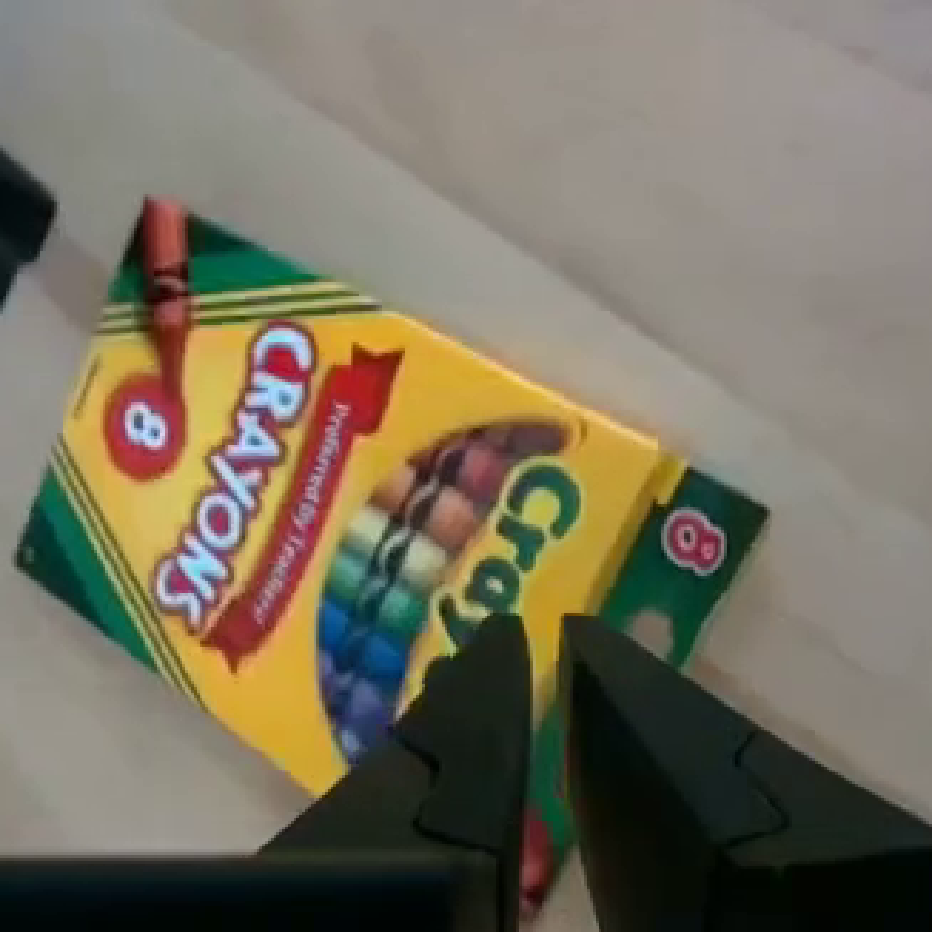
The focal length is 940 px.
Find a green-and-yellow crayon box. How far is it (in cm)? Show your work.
Location: (332, 494)
Edges: (257, 748), (463, 347)
Size in the image = sqrt((463 - 257)**2 + (748 - 347)**2) = 451 px
True size ~ 6.8 cm
Depth = focal length * true size / size in the image = 940 * 6.8 / 451 = 14.2 cm
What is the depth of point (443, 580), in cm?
13.1
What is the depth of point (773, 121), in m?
0.124
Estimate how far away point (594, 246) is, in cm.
13.4
